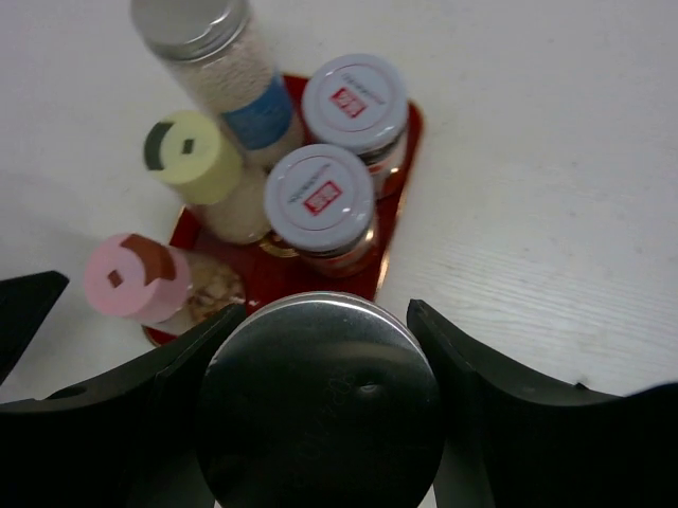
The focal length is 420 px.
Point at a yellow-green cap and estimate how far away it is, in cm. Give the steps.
Location: (189, 156)
Edge pixels: (154, 126), (233, 188)
Size in the image = √((233 − 154)² + (188 − 126)²) = 100 px
Physical size ≈ 5.7 cm
Distance = focal length × physical size ÷ size in the image = 420 × 5.7 ÷ 100 = 23.9 cm
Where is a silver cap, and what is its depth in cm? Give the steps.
Location: (180, 29)
Edge pixels: (137, 30), (239, 30)
Size in the image = 239 − 137 = 102 px
Physical size ≈ 5.1 cm
Distance = focal length × physical size ÷ size in the image = 420 × 5.1 ÷ 102 = 21.0 cm
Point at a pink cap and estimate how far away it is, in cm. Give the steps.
Location: (138, 279)
Edge pixels: (87, 266), (189, 290)
Size in the image = √((189 − 87)² + (290 − 266)²) = 105 px
Physical size ≈ 5.5 cm
Distance = focal length × physical size ÷ size in the image = 420 × 5.5 ÷ 105 = 22.0 cm
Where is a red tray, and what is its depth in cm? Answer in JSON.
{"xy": [271, 270], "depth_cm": 32.4}
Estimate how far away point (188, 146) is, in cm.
23.6
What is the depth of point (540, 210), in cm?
31.1
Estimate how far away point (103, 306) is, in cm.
21.9
